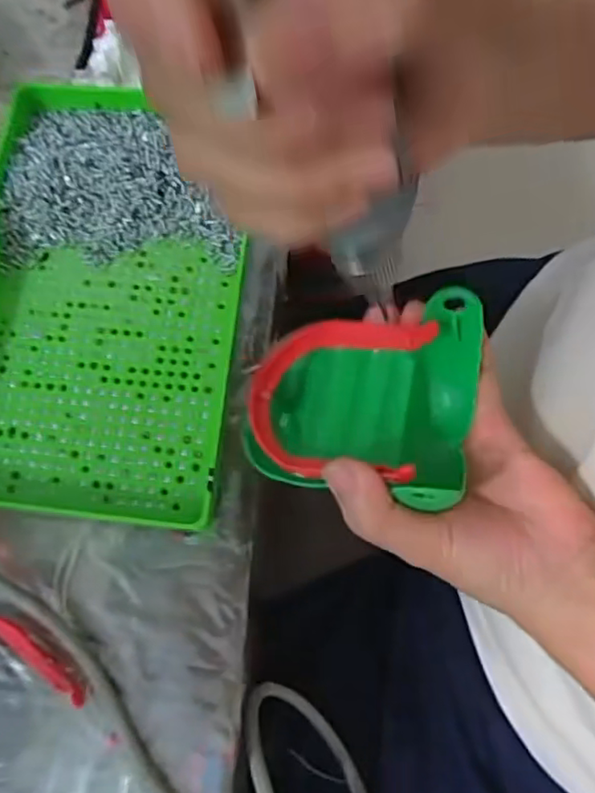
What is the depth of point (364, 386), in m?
0.236
